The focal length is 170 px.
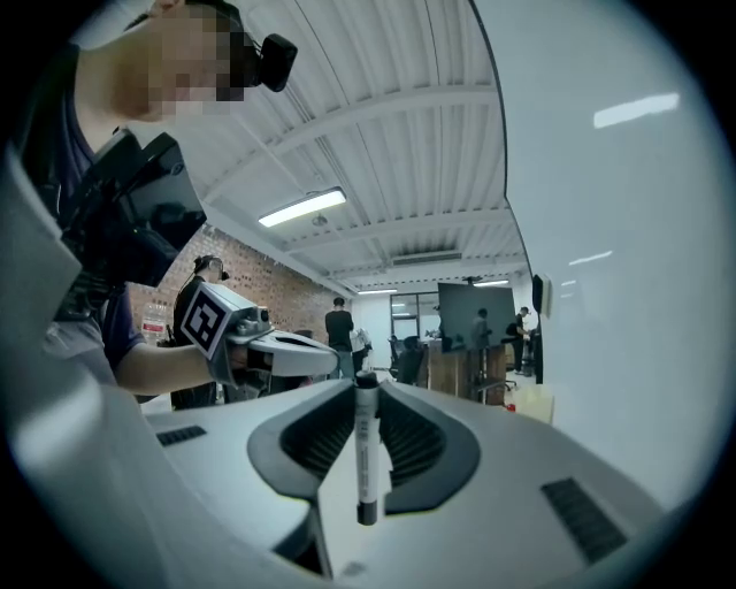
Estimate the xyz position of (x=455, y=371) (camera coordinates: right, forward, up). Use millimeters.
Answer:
(1200, 2063, -1060)

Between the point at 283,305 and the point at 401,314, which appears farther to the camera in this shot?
the point at 401,314

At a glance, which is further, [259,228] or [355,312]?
[355,312]

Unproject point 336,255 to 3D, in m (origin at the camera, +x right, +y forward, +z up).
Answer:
(-0.692, 3.894, 0.830)

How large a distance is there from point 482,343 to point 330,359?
2076 millimetres

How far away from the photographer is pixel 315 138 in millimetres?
1343

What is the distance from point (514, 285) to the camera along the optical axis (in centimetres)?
421.9

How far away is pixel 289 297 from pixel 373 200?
2401 millimetres

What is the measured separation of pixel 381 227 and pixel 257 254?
2128 mm

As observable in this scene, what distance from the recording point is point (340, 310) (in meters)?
2.967

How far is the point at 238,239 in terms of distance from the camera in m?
2.262

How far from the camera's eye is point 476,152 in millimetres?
1380

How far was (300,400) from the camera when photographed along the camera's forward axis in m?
0.071

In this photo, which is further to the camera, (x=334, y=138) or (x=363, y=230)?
(x=363, y=230)

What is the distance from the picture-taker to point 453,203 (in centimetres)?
221.2

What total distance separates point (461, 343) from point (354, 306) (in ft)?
12.579

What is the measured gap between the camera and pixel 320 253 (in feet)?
12.438

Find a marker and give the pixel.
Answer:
(366, 450)
